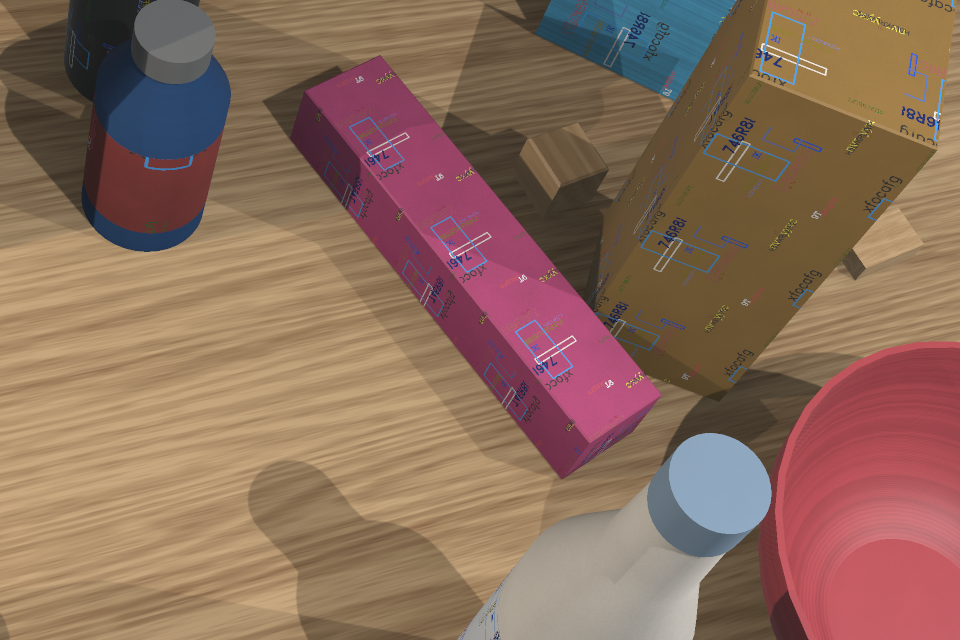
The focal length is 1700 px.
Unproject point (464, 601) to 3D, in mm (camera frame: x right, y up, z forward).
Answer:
(-6, -112, 679)

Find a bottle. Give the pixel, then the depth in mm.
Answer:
(155, 129), 647 mm

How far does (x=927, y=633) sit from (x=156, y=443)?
33.4 cm

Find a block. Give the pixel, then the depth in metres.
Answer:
(883, 245), 0.815 metres

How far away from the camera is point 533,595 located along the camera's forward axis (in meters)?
0.528

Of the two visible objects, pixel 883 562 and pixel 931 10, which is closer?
pixel 931 10

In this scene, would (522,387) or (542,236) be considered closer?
(522,387)

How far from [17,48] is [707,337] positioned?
0.327m

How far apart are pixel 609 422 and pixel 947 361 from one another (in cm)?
14.7

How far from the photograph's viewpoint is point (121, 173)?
0.672 metres

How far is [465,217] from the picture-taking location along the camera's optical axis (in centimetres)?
72.4

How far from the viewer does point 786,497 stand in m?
0.706

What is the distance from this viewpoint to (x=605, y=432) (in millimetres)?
692

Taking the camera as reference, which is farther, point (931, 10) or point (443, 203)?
point (443, 203)

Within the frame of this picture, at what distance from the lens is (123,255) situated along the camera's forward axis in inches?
28.12

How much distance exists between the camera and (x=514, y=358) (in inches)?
27.64

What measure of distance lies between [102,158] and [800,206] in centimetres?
27.3

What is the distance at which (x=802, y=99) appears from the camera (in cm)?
58.9

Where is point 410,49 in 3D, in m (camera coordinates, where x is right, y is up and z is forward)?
(-0.033, 0.129, 0.810)
